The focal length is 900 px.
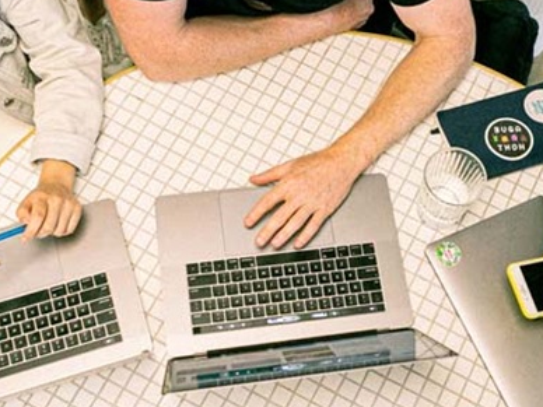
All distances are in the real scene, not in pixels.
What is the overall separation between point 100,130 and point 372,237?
0.49 m

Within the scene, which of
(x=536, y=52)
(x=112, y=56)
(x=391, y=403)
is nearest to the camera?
(x=391, y=403)

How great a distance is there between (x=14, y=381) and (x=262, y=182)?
47cm

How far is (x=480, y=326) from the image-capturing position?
1369 millimetres

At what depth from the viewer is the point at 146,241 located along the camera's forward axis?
1.42m

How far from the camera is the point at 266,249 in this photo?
4.55 ft

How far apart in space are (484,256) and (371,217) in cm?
19

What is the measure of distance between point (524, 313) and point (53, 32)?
92 cm

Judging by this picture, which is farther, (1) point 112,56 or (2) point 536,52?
(2) point 536,52

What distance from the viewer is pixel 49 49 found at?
5.20ft

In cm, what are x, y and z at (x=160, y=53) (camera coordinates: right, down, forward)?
(-18, -25, 150)

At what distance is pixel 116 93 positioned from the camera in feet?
5.06

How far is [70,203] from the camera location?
139cm

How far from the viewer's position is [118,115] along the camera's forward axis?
5.01 feet

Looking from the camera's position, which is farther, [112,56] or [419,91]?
[112,56]

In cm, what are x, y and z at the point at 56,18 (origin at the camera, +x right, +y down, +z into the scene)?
(-37, -32, 158)

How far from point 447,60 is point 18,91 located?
31.1 inches

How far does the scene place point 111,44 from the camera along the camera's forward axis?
185cm

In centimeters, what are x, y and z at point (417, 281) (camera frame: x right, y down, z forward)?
(23, 12, 140)

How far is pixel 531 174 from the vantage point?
1.49 meters

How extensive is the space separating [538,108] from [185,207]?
617 mm

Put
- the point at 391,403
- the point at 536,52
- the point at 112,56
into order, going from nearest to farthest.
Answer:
the point at 391,403, the point at 112,56, the point at 536,52

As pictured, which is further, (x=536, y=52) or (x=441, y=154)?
(x=536, y=52)
